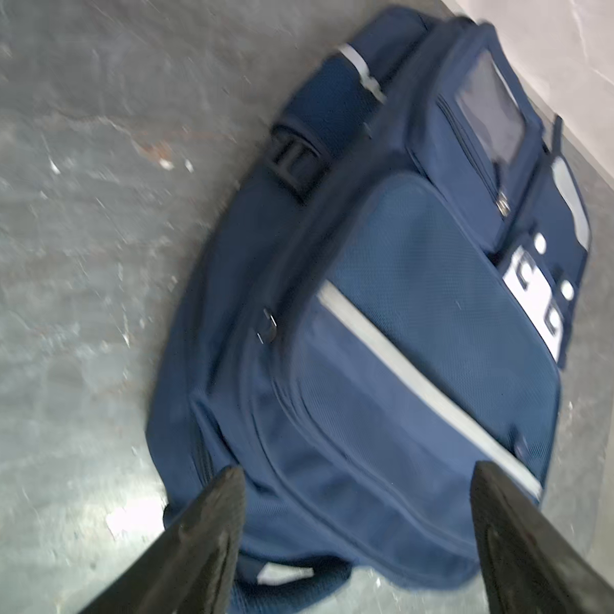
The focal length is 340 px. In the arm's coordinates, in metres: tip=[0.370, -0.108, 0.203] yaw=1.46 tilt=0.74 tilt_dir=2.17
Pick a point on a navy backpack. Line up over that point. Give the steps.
Navy backpack: pixel (365, 346)
Spot straight below the gripper: (256, 407)
Error right in the picture: about 0.055 m
Error up in the picture: about 0.025 m
Picture right, in the arm's axes = (cos(yaw), sin(yaw)) = (cos(1.46), sin(1.46)) = (0.111, 0.994)
Picture up, in the arm's axes = (-sin(yaw), cos(yaw)) = (-0.994, 0.111)
Move = error right * picture right + error up * picture up = 0.055 * (0.111, 0.994) + 0.025 * (-0.994, 0.111) = (-0.019, 0.057) m
Goal = tip + move = (0.370, -0.108) + (-0.019, 0.057) = (0.351, -0.051) m
Distance to move = sqrt((-0.019)^2 + 0.057^2) = 0.060 m
Lined up already (within 0.02 m)? 0.060 >= 0.02, so no
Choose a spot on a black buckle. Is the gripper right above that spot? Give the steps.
Black buckle: pixel (293, 160)
Spot straight below the gripper: (256, 407)
Error right in the picture: about 0.040 m
Error up in the picture: about 0.132 m
Picture right, in the arm's axes = (cos(yaw), sin(yaw)) = (cos(1.46), sin(1.46)) = (0.111, 0.994)
Picture up, in the arm's axes = (-sin(yaw), cos(yaw)) = (-0.994, 0.111)
Move = error right * picture right + error up * picture up = 0.040 * (0.111, 0.994) + 0.132 * (-0.994, 0.111) = (-0.127, 0.054) m
Goal = tip + move = (0.370, -0.108) + (-0.127, 0.054) = (0.243, -0.054) m
Distance to move = sqrt((-0.127)^2 + 0.054^2) = 0.138 m
Lined up (within 0.02 m)? 0.138 >= 0.02, so no
